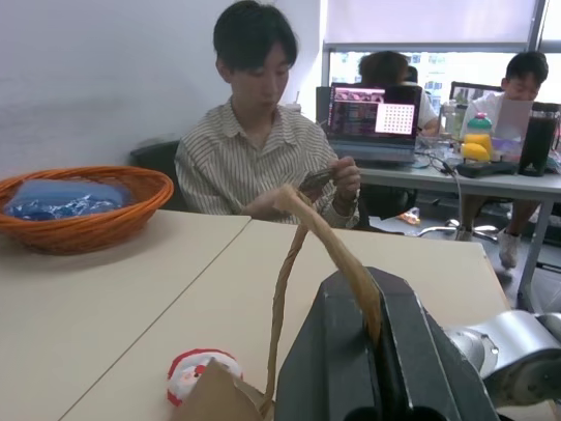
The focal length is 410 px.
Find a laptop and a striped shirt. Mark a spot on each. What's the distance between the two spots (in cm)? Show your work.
Laptop: pixel (373, 121), depth ≈ 133.1 cm
Striped shirt: pixel (224, 171), depth ≈ 98.3 cm
Gap across the image ≈ 46.9 cm
Depth gap = 133.1 − 98.3 = 34.8 cm
Distance = √(gap across the image² + depth gap²) = √(46.9² + 34.8²) = 58.4 cm
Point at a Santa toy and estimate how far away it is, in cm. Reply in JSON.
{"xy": [189, 365], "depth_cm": 37.0}
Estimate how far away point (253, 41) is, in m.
0.854
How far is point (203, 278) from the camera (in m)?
0.584
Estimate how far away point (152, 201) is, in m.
0.704
